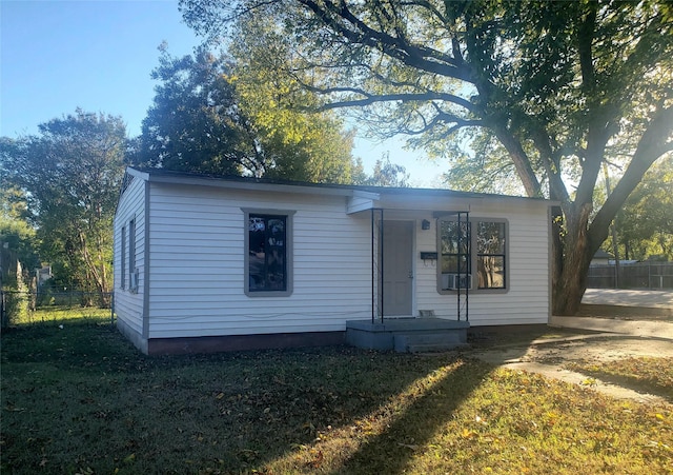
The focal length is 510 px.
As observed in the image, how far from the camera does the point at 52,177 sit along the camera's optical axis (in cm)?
2458

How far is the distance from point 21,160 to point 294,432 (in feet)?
82.4

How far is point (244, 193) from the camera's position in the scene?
9.52 meters

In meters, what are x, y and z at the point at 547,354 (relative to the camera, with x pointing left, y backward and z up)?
(-3.55, -8.61, -1.96)

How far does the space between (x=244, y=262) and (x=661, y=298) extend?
64.6ft

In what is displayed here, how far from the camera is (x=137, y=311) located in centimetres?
970

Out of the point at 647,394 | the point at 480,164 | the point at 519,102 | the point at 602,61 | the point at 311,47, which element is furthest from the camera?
the point at 480,164

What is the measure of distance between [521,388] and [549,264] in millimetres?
6727

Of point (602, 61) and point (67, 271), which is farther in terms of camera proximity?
point (67, 271)

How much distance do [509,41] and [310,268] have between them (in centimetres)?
601

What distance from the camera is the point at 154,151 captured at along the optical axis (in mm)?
25406

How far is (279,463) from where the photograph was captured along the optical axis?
394 centimetres

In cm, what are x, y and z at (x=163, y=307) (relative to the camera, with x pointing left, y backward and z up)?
(299, -884, -120)

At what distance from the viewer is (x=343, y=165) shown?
28266 millimetres

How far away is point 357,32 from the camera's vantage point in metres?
14.8

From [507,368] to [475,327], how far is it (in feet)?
13.4

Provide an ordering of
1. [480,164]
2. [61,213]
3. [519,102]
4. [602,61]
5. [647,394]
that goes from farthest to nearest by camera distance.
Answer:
[61,213] → [480,164] → [602,61] → [519,102] → [647,394]

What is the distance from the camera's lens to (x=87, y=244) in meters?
26.0

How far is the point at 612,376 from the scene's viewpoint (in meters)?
6.62

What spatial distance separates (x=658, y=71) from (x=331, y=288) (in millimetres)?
8082

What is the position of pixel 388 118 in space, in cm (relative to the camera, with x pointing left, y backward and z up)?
(-191, -1873, 435)

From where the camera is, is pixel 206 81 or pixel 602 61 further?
pixel 206 81

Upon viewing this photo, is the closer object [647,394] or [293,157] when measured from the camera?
[647,394]
